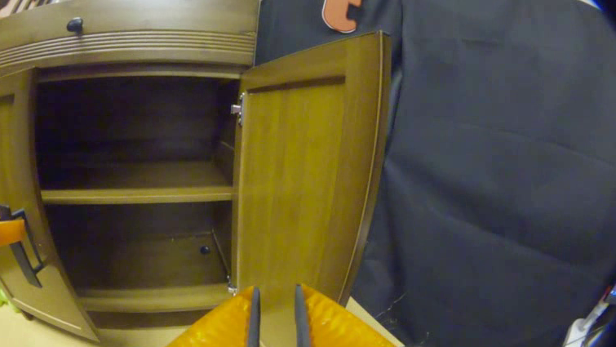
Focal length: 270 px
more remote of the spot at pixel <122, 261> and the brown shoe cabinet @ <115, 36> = the spot at pixel <122, 261>
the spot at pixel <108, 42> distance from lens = 23.6 centimeters
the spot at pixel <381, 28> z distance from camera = 92.3 centimeters
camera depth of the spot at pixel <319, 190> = 21.1 centimeters
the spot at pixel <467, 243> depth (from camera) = 68.9 centimeters
